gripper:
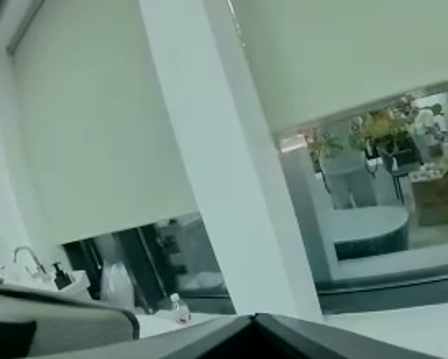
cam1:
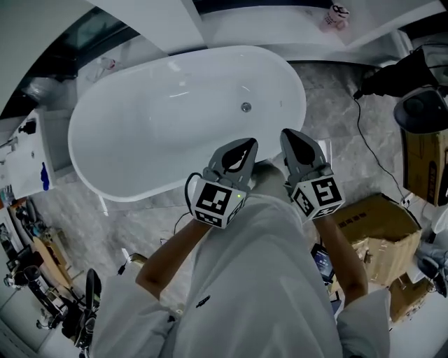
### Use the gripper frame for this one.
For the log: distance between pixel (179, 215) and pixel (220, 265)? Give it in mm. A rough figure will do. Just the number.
294

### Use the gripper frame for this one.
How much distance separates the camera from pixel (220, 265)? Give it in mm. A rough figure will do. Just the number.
692

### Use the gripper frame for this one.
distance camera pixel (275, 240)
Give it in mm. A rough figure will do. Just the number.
594

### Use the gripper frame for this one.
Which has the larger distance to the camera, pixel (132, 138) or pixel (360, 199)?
pixel (132, 138)

